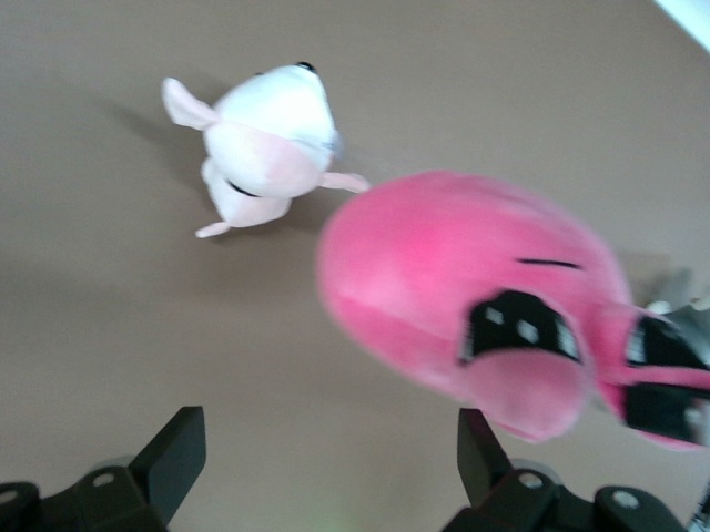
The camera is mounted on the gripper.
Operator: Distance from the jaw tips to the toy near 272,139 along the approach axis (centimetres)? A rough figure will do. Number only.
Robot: 17
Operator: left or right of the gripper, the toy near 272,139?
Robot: left
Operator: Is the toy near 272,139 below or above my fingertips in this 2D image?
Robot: above
